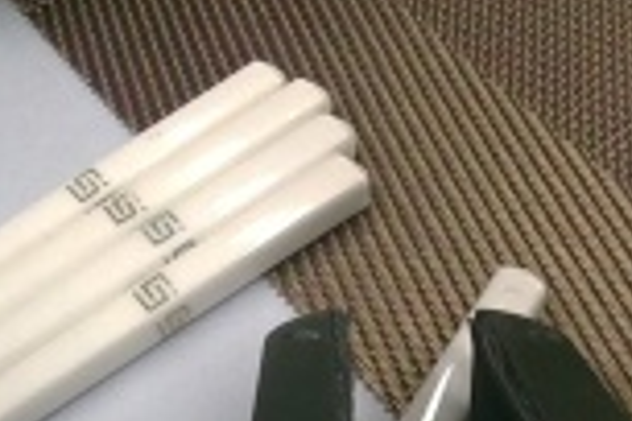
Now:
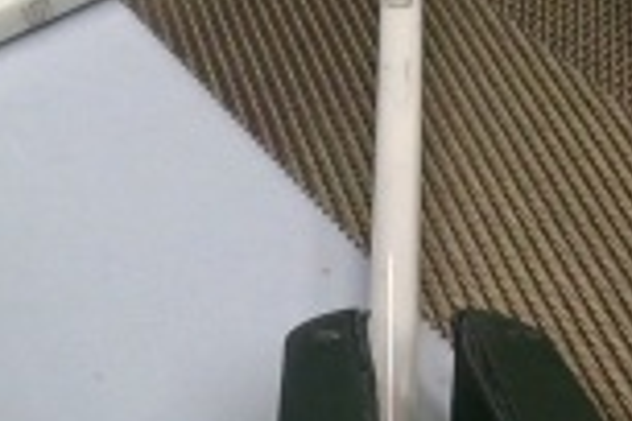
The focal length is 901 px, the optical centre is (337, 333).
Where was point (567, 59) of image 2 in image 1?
out of view
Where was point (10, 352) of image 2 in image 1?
out of view
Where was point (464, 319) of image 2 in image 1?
on the gripper
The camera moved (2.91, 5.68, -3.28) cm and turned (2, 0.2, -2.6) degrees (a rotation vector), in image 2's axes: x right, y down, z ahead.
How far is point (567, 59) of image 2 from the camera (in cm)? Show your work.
Match in image 1: out of view, so can't triangulate
Depth by eye ≈ 14.8 cm
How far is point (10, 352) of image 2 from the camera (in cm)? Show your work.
Match in image 1: out of view, so can't triangulate
Depth by eye ≈ 12.3 cm
